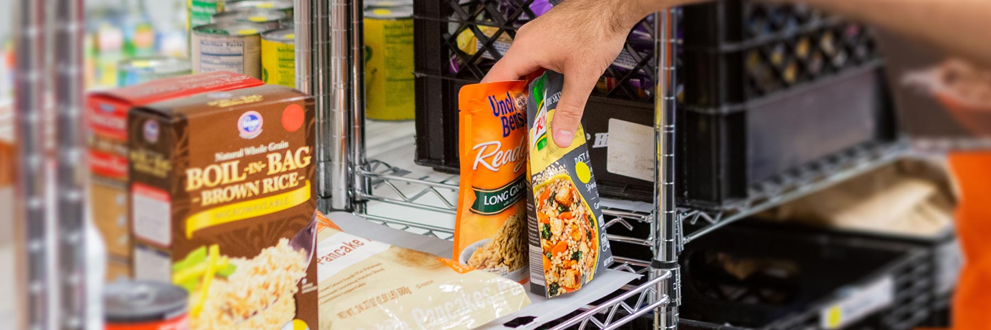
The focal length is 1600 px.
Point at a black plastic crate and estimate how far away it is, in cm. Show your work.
Position in the image: (936, 259)
Opposite edges: (775, 223), (956, 280)
Size in the image = sqrt((956 - 775)^2 + (280 - 223)^2) = 190 px
Actual size ≈ 28.4 cm
Depth = focal length * actual size / size in the image = 1600 * 28.4 / 190 = 239.2 cm
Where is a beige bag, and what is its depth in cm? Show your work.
Position in the image: (882, 200)
Opposite edges: (759, 216), (956, 192)
Size in the image = sqrt((956 - 759)^2 + (216 - 192)^2) = 198 px
Actual size ≈ 30.6 cm
Depth = focal length * actual size / size in the image = 1600 * 30.6 / 198 = 247.3 cm
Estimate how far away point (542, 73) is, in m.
3.122
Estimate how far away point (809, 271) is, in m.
2.617
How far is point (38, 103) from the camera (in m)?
2.126
